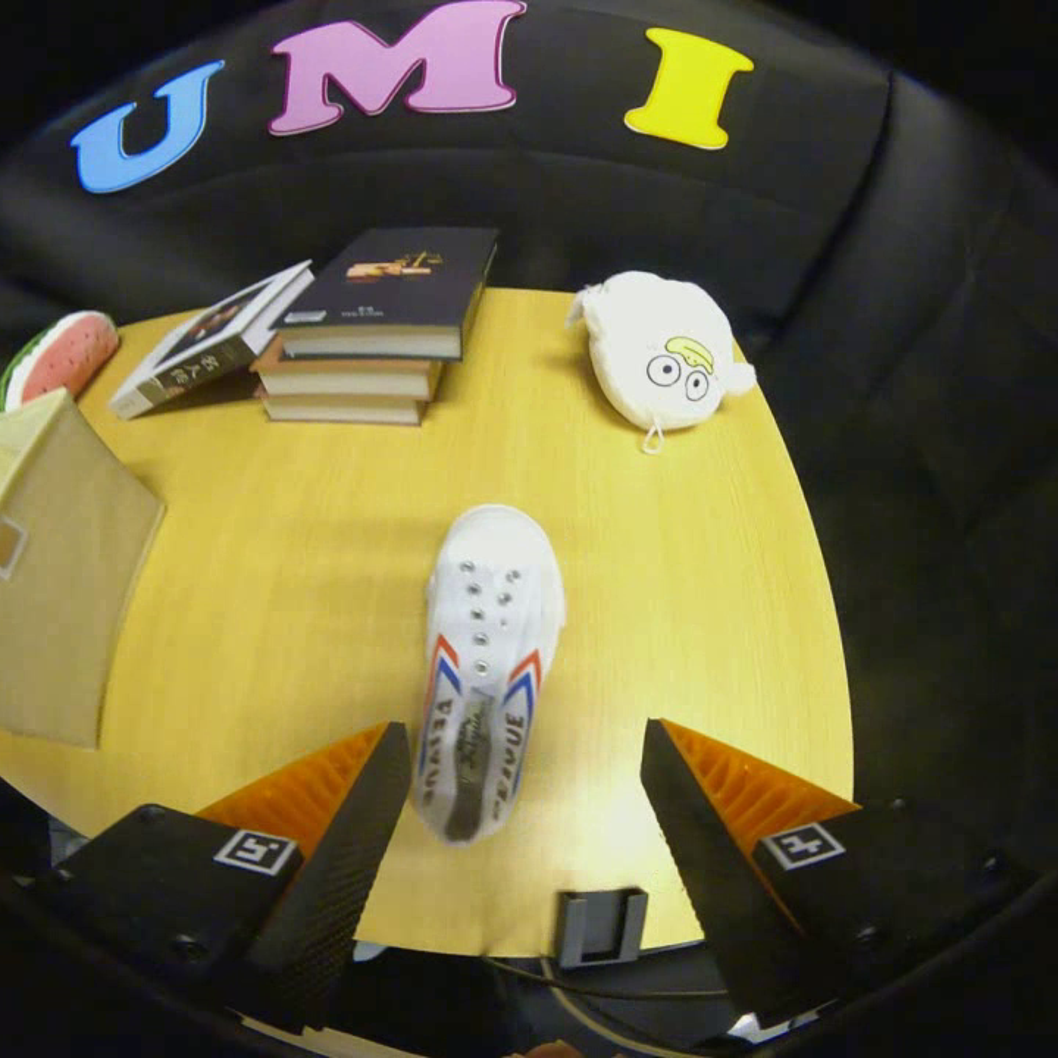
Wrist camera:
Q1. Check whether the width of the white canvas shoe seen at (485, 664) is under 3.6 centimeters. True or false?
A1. false

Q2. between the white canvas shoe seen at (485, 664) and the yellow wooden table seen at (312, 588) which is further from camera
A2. the yellow wooden table

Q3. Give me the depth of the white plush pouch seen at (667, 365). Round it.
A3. roughly 38 centimeters

